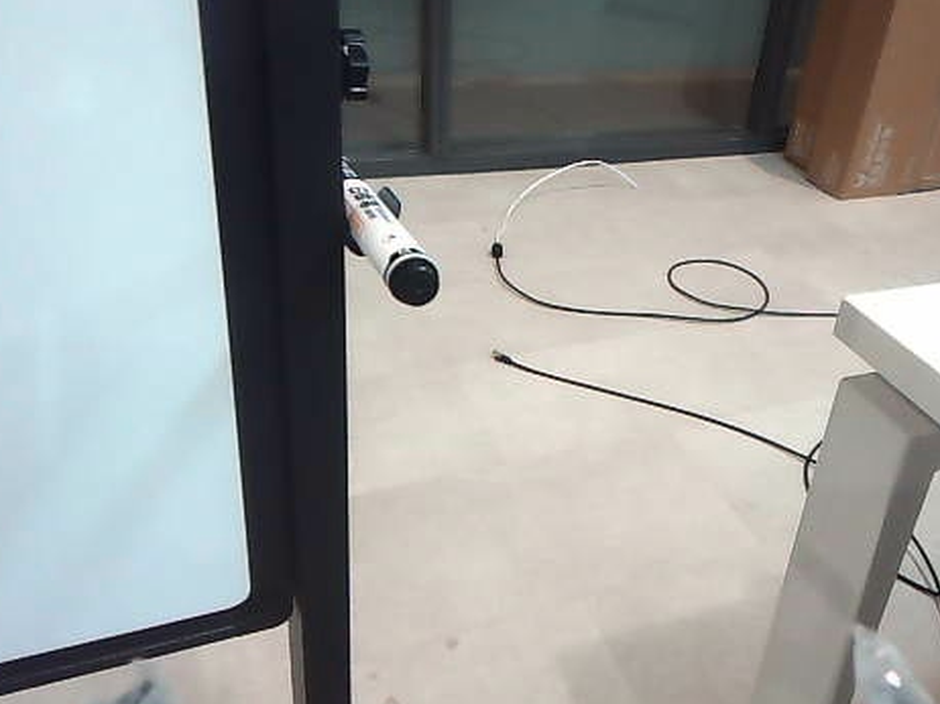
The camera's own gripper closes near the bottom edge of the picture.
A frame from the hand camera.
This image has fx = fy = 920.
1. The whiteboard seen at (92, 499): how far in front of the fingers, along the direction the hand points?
roughly 0.179 meters
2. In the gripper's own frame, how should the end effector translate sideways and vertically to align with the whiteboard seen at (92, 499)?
left: 0.171 meters and down: 0.136 meters
